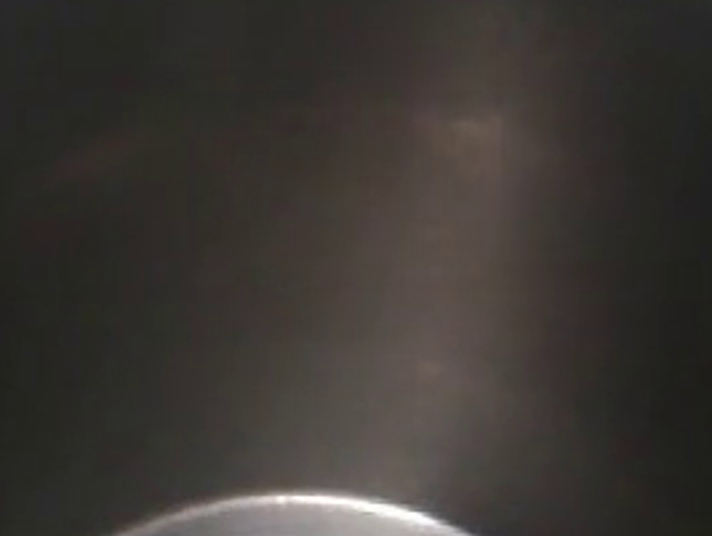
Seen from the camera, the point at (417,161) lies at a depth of 13 cm.
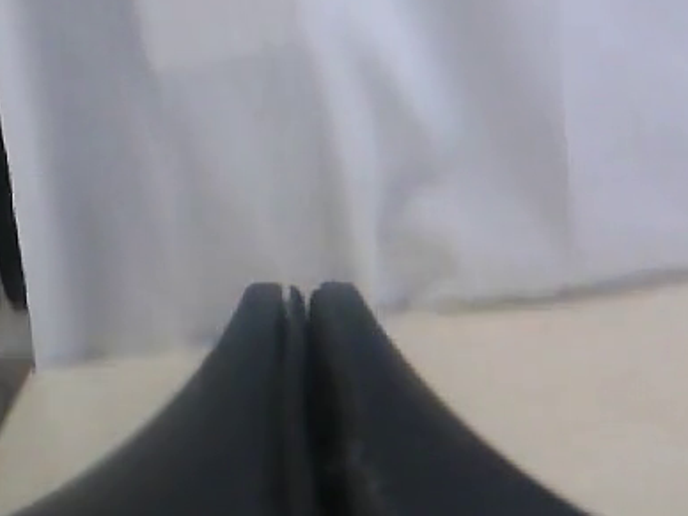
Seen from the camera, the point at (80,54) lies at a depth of 63 cm.
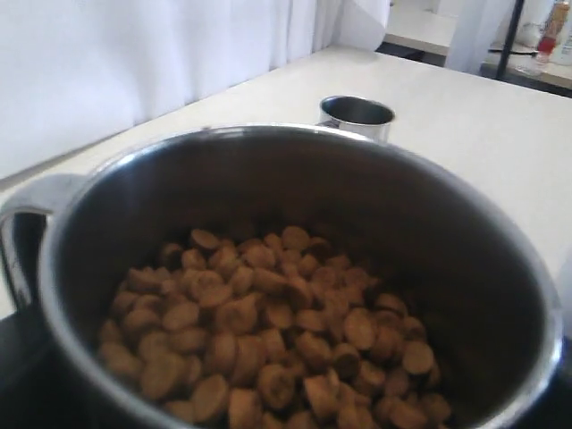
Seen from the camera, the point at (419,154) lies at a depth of 57 cm.
